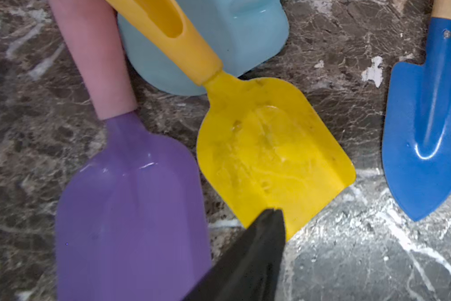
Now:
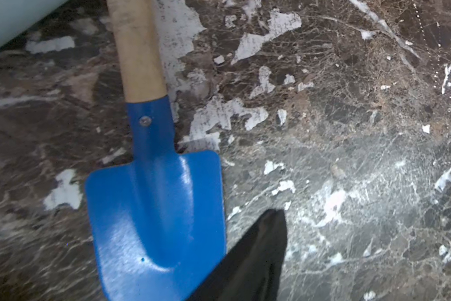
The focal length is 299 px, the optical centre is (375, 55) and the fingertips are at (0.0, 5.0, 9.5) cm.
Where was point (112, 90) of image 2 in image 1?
[415, 9]
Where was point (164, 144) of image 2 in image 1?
[449, 57]
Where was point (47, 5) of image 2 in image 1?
out of view
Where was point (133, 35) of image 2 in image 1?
out of view
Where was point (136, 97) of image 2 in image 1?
[447, 13]
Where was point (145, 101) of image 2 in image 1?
[450, 19]
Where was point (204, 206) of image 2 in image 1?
out of view
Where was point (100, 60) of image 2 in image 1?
out of view
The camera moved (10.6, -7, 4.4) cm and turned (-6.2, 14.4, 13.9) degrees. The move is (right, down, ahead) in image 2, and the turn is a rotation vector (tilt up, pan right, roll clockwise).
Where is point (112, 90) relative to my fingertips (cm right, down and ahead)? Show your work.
In image 1: (415, 9)
Lens distortion: small
Without the rotation = (415, 9) rotated by (6.2, -14.4, -13.9) degrees = (324, -24)
Parallax in x = 324 - 112 = 212 px
Pixels from centre = 324 - 375 = -51 px
Depth = (focal length * move right - pixels from centre * move ahead) / parallax = (299 * 10.6 - (-51) * 4.4) / 212 = (3169.4 - (-224.4)) / 212 = 3393.8 / 212 = 16.0 cm
Right of the camera ≈ -14.1 cm
Down from the camera ≈ 1.7 cm
Offset = (right, down, depth) - fingertips = (-14.1, 1.7, 16.0) - (0.0, 5.0, 9.5) = (-14.1, -3.3, 6.5) cm
Would the fingertips close on that exact spot? no
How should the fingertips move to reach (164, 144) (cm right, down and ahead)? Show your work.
In image 1: (449, 57)
Lens distortion: small
Without the rotation = (449, 57) rotated by (6.2, -14.4, -13.9) degrees = (368, 17)
Parallax in x = 368 - 164 = 204 px
Pixels from centre = 368 - 375 = -7 px
Depth = (focal length * move right - pixels from centre * move ahead) / parallax = (299 * 10.6 - (-7) * 4.4) / 204 = (3169.4 - (-30.8)) / 204 = 3200.2 / 204 = 15.7 cm
Right of the camera ≈ -11.1 cm
Down from the camera ≈ 4.3 cm
Offset = (right, down, depth) - fingertips = (-11.1, 4.3, 15.7) - (0.0, 5.0, 9.5) = (-11.1, -0.7, 6.2) cm
Would the fingertips close on that exact spot? no
